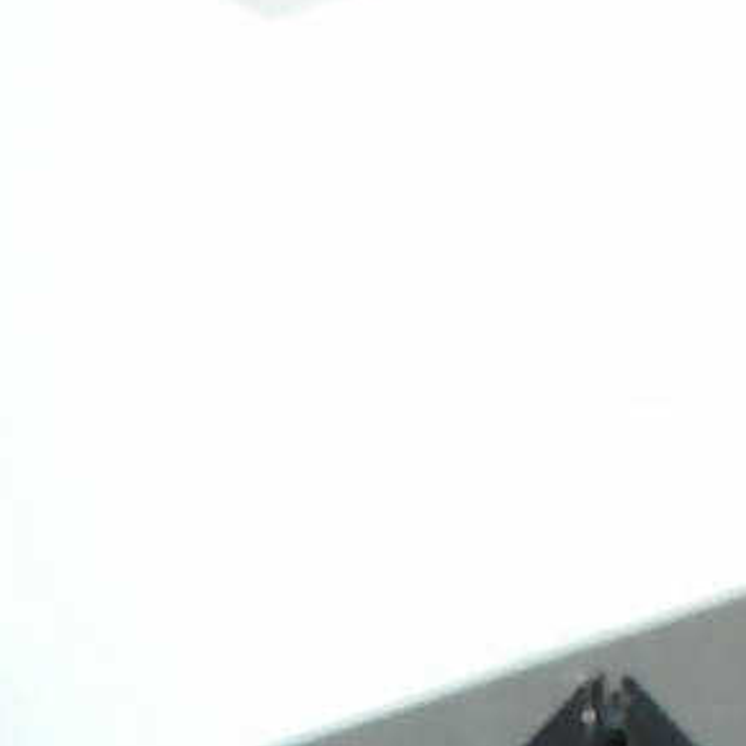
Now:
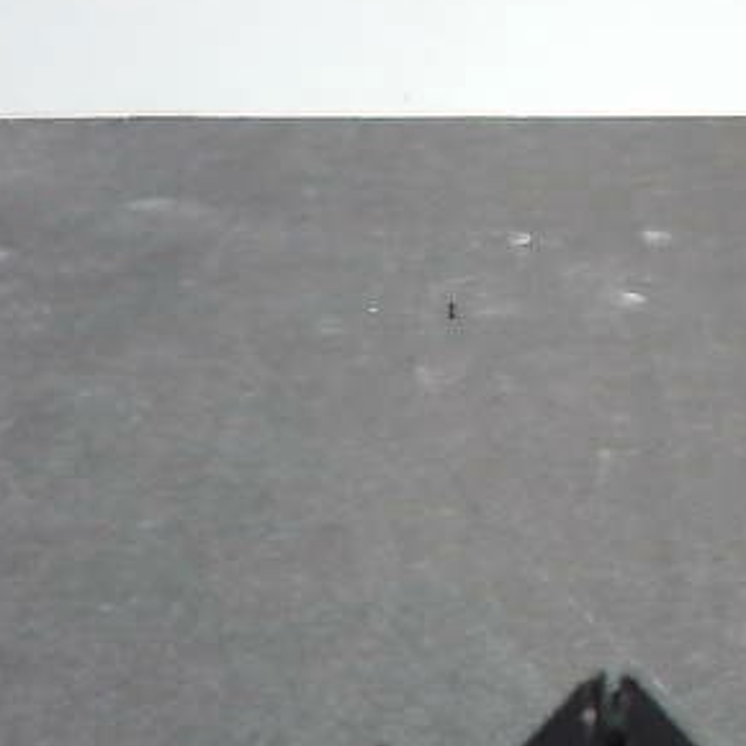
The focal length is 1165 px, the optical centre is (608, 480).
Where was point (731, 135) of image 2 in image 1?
[646, 646]
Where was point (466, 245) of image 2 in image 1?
out of view
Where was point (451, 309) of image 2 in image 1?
out of view
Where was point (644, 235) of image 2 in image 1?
out of view
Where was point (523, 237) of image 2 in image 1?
out of view
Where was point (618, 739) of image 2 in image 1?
on the gripper
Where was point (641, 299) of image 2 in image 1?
out of view
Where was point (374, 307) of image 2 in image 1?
out of view
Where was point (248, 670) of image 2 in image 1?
out of view
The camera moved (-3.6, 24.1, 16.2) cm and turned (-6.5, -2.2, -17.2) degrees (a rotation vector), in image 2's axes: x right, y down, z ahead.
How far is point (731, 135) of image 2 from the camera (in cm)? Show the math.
Same point in image 1: (646, 646)
Lens distortion: small
Corrected for the turn = (646, 646) rotated by (6.5, 2.2, 17.2) degrees = (659, 525)
Parallax in y = 525 - 135 = 390 px
Pixels from centre = 525 - 480 = 45 px
Depth = (focal length · move down - pixels from centre · move ahead) / parallax = (1165 · 24.1 - 45 · 16.2) / 390 = (28076.5 - 729) / 390 = 27347.5 / 390 = 70.1 cm
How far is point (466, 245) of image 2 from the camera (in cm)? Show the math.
Same point in image 1: out of view, so can't triangulate
Depth by eye ≈ 55.4 cm
